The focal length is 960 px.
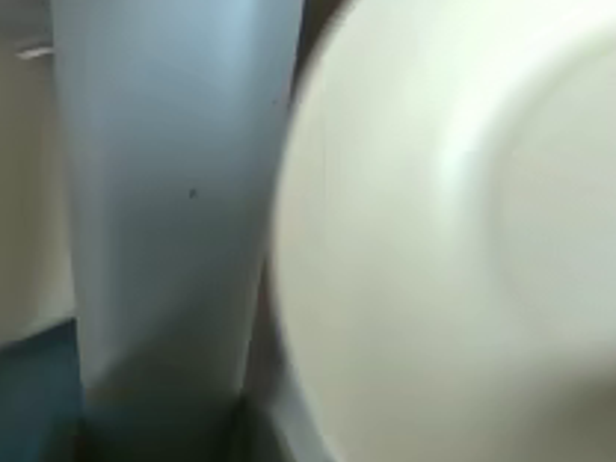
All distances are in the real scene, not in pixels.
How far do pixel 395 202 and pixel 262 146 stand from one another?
162 millimetres

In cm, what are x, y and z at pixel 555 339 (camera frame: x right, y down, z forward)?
(5.9, 2.6, 26.0)

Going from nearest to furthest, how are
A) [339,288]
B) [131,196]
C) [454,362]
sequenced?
[131,196], [339,288], [454,362]

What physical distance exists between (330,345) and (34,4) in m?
0.11

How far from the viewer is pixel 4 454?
20.8cm

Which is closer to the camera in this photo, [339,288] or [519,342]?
[339,288]

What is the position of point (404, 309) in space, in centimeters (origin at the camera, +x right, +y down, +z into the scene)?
(2.2, 1.8, 24.5)

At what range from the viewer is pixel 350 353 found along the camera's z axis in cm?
22.5

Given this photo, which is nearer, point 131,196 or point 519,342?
point 131,196

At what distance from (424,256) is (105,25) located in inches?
7.33

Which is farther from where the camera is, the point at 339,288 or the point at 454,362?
the point at 454,362

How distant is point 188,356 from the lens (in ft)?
0.29

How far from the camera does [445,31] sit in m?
0.23

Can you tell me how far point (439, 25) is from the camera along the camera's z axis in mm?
222

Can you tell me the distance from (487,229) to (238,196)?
0.607 ft

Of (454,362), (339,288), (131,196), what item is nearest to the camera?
(131,196)

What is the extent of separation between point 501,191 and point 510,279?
0.074ft

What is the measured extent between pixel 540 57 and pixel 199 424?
179 mm

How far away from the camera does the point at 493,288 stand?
10.26 inches

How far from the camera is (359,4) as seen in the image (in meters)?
0.20

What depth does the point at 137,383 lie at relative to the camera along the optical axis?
0.292 feet

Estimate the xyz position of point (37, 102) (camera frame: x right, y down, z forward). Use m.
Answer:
(-0.065, -0.030, 0.222)

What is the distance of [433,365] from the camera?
248 mm
